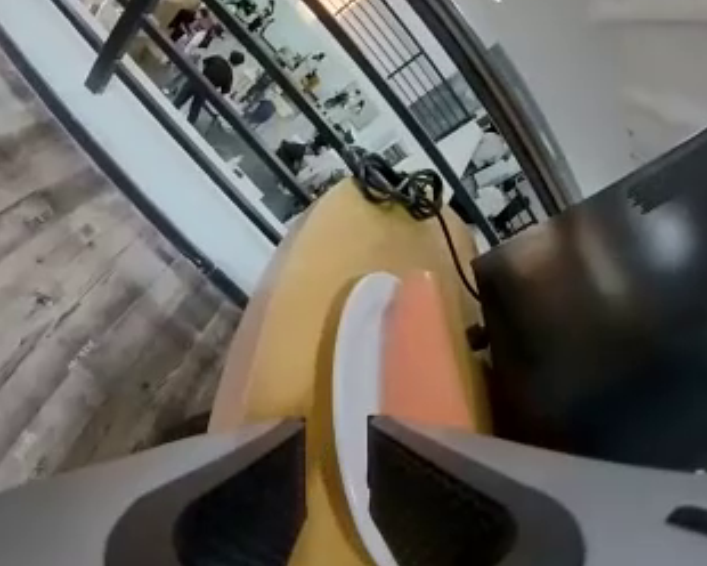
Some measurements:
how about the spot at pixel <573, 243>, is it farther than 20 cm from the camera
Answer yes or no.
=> yes
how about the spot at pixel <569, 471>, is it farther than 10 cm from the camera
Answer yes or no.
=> no
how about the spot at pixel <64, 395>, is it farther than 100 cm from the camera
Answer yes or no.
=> no
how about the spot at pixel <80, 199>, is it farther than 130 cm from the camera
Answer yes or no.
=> no
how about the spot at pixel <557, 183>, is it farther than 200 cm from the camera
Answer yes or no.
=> no
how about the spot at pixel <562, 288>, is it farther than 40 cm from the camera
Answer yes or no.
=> no
